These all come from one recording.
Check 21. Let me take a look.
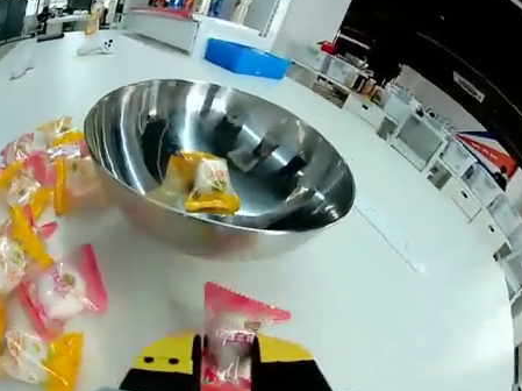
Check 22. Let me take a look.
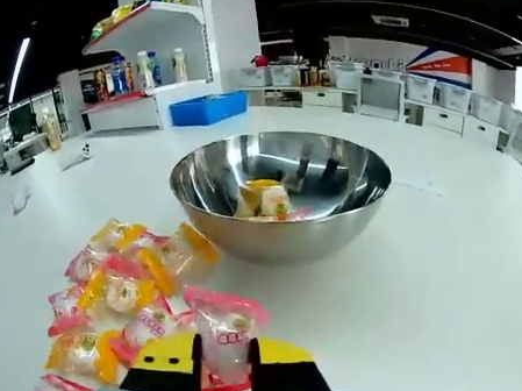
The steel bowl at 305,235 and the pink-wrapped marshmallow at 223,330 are 7 cm apart.
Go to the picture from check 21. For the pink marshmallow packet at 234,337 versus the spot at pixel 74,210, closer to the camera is the pink marshmallow packet at 234,337.
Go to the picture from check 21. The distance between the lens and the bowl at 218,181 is 23 cm.
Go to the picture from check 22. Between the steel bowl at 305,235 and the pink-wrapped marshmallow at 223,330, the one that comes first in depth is the pink-wrapped marshmallow.
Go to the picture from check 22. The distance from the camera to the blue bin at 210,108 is 81 cm.
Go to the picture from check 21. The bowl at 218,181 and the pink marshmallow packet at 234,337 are 15 cm apart.
